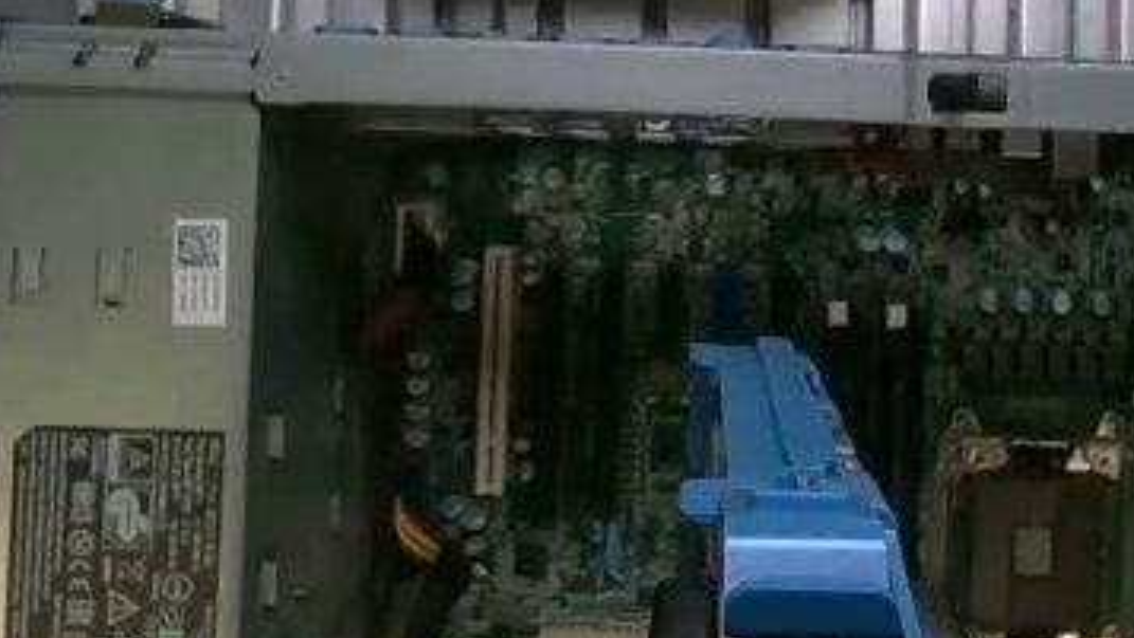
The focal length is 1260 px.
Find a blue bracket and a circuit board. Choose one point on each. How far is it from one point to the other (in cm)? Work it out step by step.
Blue bracket: at (814, 572), depth ≈ 11.1 cm
Circuit board: at (983, 303), depth ≈ 45.0 cm
Offset across the image ≈ 9.3 cm
Depth offset = 45.0 − 11.1 = 33.9 cm
Distance = √(offset across the image² + depth offset²) = √(9.3² + 33.9²) = 35.2 cm
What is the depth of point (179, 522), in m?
0.30
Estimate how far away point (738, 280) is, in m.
0.45
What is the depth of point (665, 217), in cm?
45.3
